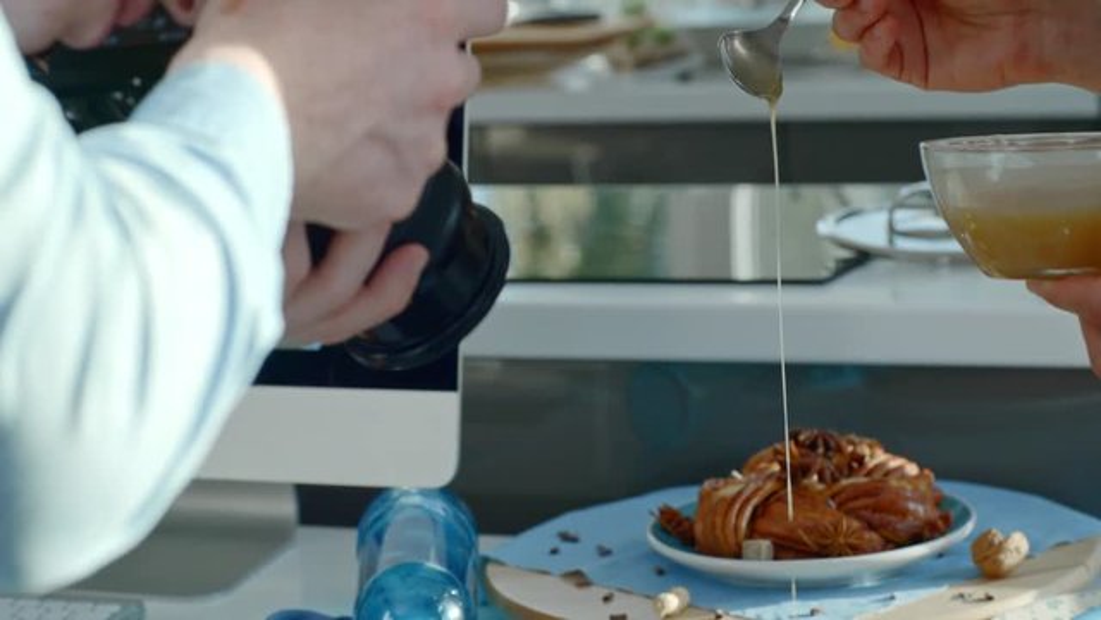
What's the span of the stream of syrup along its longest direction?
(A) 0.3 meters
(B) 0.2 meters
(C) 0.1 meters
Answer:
A
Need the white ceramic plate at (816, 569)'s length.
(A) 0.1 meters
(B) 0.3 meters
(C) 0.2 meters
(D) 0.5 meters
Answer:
C
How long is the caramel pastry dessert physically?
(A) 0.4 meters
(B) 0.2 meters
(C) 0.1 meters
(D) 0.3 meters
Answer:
B
